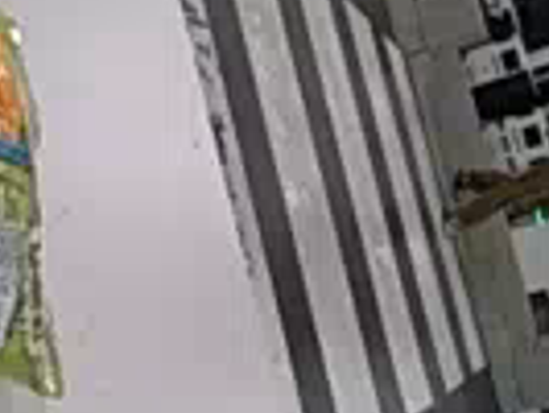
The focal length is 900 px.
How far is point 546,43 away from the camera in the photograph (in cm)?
978.3

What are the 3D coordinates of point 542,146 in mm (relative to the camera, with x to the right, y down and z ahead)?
(2455, -544, 8968)

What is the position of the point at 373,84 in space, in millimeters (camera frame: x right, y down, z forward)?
(529, -677, 5246)

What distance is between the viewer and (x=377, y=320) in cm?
396.6

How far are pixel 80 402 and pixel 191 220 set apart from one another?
0.184 metres

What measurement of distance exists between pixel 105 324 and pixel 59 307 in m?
0.037

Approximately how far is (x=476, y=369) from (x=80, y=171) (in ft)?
18.566

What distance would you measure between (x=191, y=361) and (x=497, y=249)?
6967mm

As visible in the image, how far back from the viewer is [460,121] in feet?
24.474

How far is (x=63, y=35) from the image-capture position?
469 millimetres

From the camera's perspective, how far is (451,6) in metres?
6.732

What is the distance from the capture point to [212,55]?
2.950 metres

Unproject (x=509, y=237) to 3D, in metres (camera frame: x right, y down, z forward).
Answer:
(1.875, 0.267, 7.733)

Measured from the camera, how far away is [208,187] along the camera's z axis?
588 millimetres

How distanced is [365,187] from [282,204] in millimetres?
1280

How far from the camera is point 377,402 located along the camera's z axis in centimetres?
362.0

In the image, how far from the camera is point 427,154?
247.71 inches

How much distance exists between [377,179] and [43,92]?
433.6 centimetres
